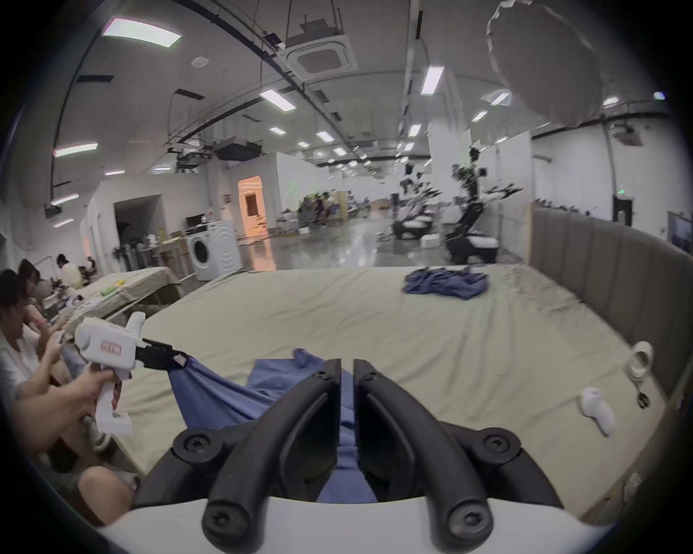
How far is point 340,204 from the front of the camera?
7.101 meters

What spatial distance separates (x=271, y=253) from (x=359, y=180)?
4.628 meters

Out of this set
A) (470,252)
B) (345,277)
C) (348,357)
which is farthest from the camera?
(470,252)

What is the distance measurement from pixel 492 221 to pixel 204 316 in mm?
4149

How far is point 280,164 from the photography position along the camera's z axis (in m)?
6.385

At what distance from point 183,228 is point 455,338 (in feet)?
26.803

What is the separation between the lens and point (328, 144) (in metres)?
6.821

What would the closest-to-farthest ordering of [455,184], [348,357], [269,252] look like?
[348,357], [269,252], [455,184]

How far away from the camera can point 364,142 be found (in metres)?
7.071

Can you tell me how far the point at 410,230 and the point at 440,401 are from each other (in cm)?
392.2

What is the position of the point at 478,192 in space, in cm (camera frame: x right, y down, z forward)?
(160.5, -103.4, 202.0)

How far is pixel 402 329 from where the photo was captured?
1.805 feet

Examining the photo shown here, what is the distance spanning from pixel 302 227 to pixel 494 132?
8.605 meters

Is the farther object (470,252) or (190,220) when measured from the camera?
(190,220)

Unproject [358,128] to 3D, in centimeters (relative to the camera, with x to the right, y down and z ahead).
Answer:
(50.5, -594.8, 682.7)

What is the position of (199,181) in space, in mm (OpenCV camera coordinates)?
(-5658, -3727, 6052)

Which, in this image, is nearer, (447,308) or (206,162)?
(447,308)

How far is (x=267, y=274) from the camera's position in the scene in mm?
1164

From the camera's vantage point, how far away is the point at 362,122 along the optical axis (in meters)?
6.696

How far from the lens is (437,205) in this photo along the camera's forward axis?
3447 millimetres

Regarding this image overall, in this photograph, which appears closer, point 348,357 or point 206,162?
point 348,357

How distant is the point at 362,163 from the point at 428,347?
8.085 metres

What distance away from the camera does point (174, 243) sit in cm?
243.0
